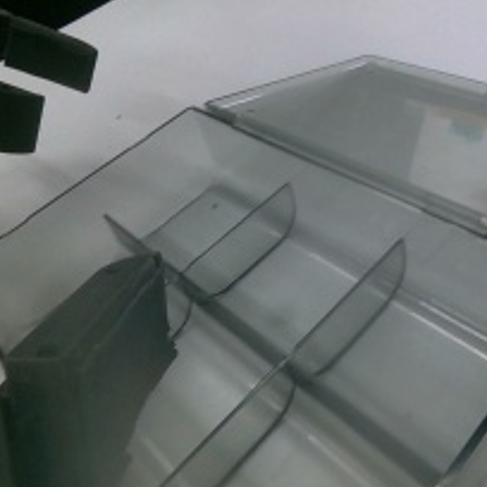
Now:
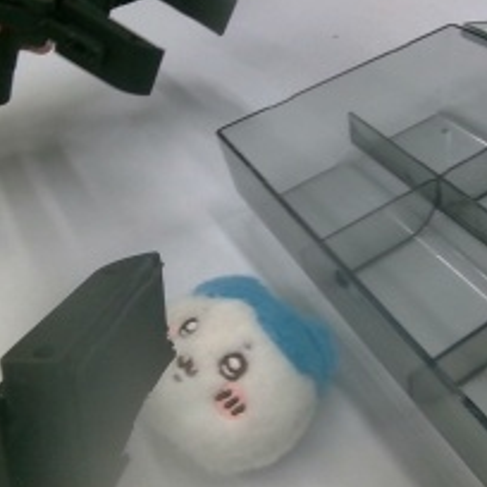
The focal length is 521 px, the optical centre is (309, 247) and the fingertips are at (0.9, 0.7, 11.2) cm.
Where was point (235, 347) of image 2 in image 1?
out of view
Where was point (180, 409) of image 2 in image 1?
out of view
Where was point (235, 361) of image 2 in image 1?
out of view
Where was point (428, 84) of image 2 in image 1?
[186, 166]
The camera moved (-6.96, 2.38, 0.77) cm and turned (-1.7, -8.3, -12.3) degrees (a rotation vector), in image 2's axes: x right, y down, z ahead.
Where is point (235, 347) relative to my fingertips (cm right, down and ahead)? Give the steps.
Same point in image 1: out of view, so can't triangulate
Estimated depth ≈ 14.5 cm
Right of the camera = (x − centre x) × depth ÷ focal length = (235 − 309) × 14.5 ÷ 521 = -2.1 cm
Down from the camera = (y − centre y) × depth ÷ focal length = (347 − 247) × 14.5 ÷ 521 = 2.8 cm
From the fingertips = (right, down, depth) − fingertips = (-2.1, 2.8, 14.5) − (0.9, 0.7, 11.2) = (-3.0, 2.1, 3.3) cm
Would the fingertips close on that exact spot? no
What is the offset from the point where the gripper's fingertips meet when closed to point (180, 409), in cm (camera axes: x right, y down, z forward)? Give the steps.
Same point in image 1: out of view, so can't triangulate
Estimated depth ≈ 14.1 cm
Right of the camera = (x − centre x) × depth ÷ focal length = (180 − 309) × 14.1 ÷ 521 = -3.5 cm
Down from the camera = (y − centre y) × depth ÷ focal length = (409 − 247) × 14.1 ÷ 521 = 4.4 cm
From the fingertips = (right, down, depth) − fingertips = (-3.5, 4.4, 14.1) − (0.9, 0.7, 11.2) = (-4.4, 3.7, 2.9) cm
Would the fingertips close on that exact spot? no
